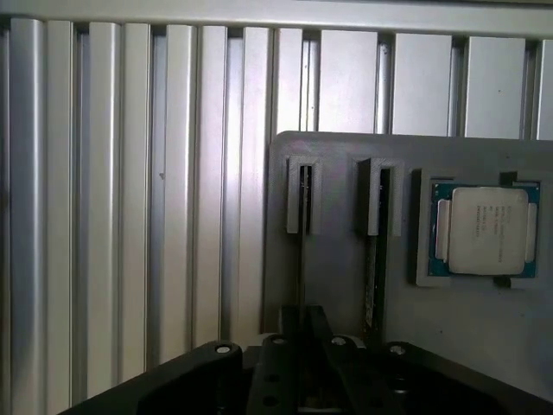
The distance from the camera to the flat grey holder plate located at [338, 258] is 175 millimetres.
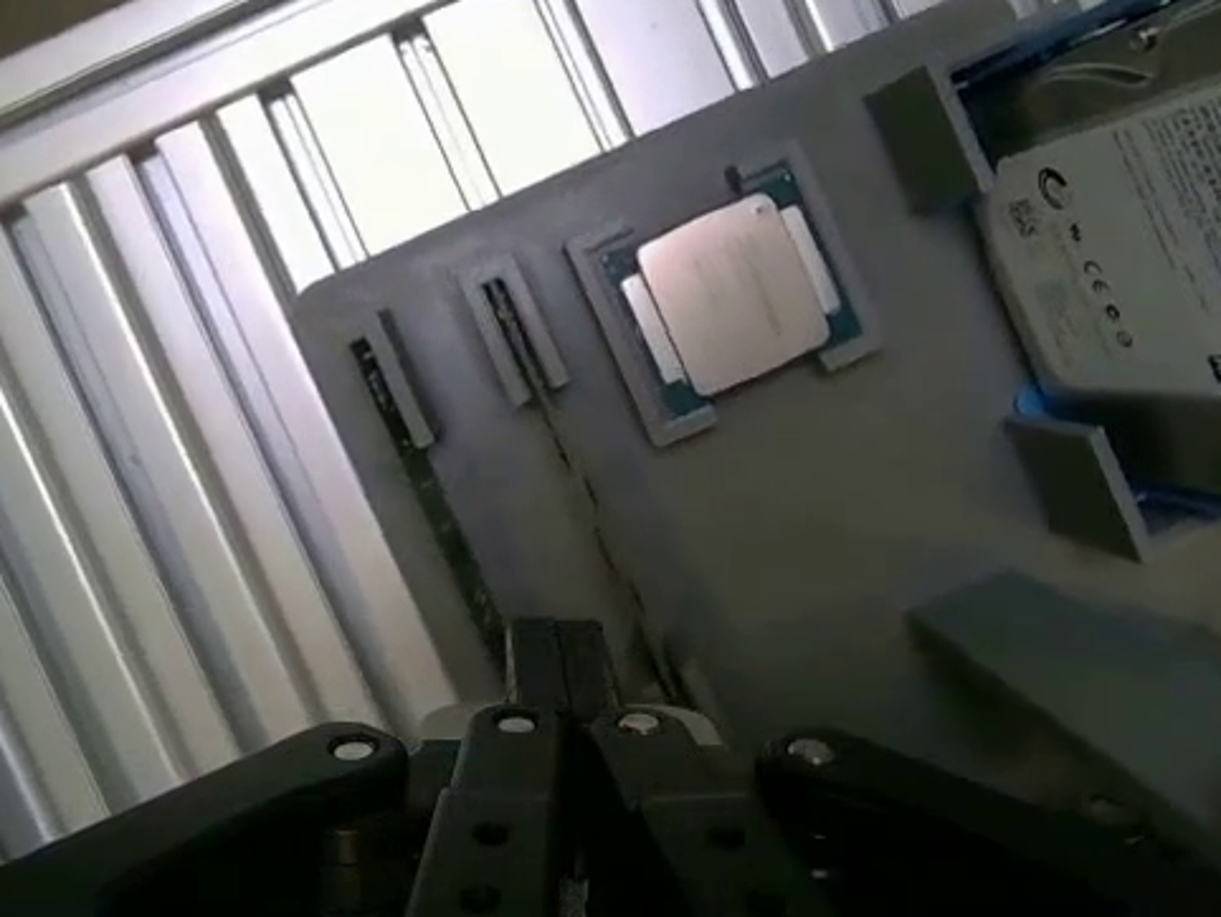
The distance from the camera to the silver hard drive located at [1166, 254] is 193 millimetres.
